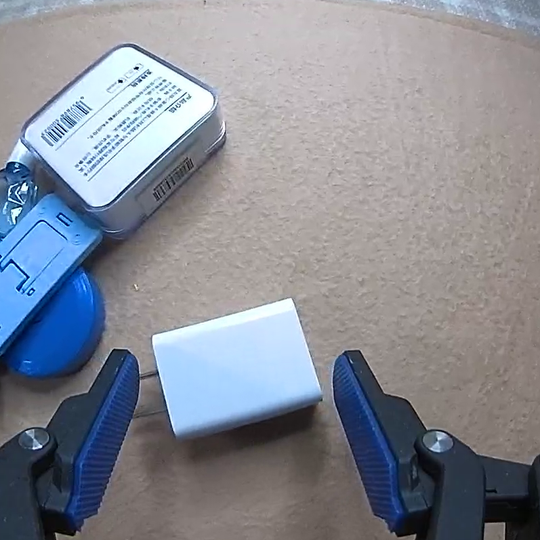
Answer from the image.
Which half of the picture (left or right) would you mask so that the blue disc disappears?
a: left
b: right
a
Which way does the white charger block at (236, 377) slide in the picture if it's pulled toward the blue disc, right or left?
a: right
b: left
b
